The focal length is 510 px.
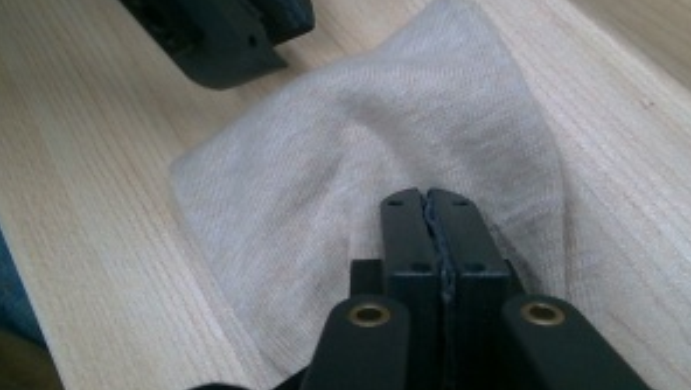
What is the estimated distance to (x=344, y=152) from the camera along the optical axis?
0.408ft

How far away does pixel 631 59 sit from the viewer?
0.423ft

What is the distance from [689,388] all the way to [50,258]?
16.2cm

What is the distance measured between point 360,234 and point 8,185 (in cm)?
11.6

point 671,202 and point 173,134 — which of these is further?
point 173,134

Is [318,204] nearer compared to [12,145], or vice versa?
[318,204]

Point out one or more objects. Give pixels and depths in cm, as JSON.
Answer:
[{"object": "cloth", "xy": [377, 150], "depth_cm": 12.0}]

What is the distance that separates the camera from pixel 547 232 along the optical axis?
10.8 centimetres

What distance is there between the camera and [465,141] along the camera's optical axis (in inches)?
4.54

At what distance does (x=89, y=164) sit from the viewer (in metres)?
0.16

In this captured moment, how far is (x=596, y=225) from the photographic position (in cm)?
11.6

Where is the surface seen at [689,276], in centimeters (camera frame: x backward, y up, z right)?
(-10.7, -1.8, 7.7)

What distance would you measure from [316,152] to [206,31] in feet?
0.12

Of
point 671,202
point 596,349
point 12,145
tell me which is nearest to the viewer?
point 596,349

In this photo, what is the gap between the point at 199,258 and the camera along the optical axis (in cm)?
13.6

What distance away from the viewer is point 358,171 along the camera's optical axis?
0.390 feet

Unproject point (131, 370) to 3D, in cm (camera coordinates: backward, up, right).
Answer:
(-12.9, -4.3, -5.3)

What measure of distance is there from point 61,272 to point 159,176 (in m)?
0.04
